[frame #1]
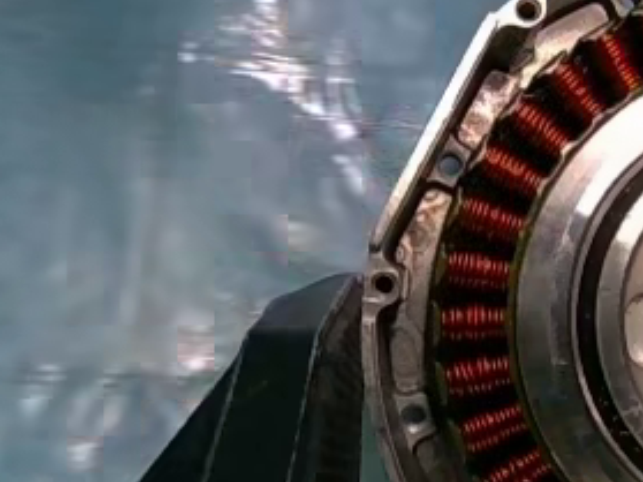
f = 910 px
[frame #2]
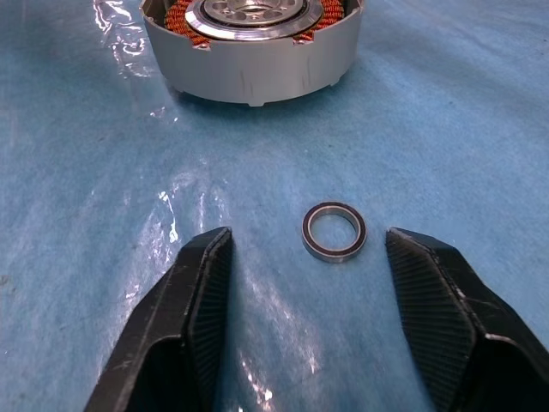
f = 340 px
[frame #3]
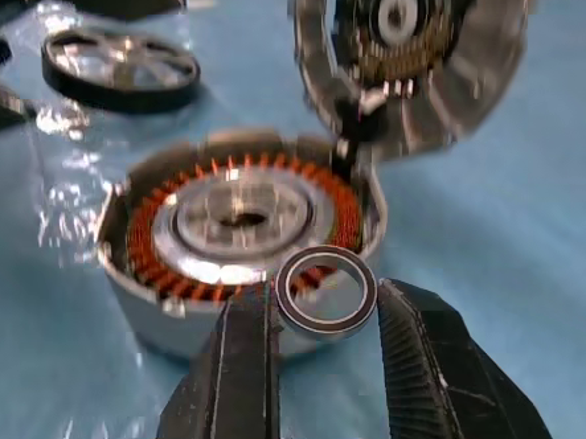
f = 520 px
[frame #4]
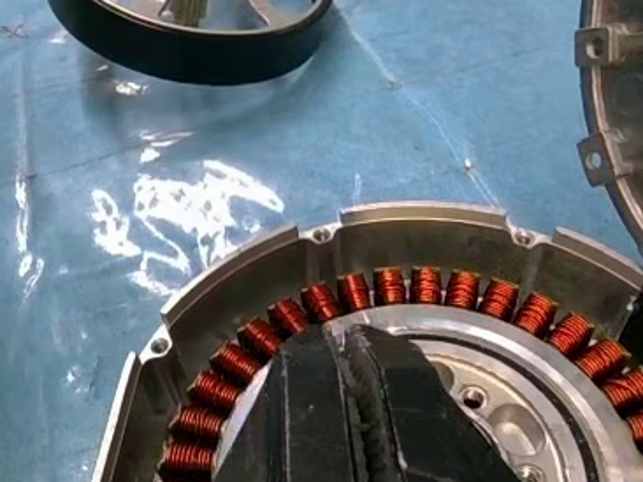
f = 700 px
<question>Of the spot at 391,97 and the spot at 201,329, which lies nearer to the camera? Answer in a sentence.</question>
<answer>The spot at 201,329 is nearer.</answer>
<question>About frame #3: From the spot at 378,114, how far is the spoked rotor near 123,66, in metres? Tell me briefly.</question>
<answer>About 0.165 m.</answer>
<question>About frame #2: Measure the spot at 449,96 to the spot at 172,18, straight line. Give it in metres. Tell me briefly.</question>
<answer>About 0.131 m.</answer>
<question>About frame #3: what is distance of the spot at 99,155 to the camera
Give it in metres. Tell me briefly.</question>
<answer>Roughly 0.272 m from the viewpoint.</answer>
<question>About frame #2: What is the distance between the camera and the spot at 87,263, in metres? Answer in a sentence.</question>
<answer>I'd say 0.110 m.</answer>
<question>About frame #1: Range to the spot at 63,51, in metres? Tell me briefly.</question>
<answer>Approximately 0.139 m.</answer>
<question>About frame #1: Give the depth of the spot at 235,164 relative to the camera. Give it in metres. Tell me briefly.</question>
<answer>Approximately 0.137 m.</answer>
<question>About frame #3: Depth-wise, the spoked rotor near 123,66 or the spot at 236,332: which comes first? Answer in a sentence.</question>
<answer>The closer one is the spot at 236,332.</answer>
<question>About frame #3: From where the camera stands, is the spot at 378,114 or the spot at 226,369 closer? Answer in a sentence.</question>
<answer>I'd say the spot at 226,369.</answer>
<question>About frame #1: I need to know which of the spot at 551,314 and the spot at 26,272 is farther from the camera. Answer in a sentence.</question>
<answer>The spot at 26,272 is the more distant one.</answer>
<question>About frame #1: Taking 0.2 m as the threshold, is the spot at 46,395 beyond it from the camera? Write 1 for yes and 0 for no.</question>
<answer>0</answer>
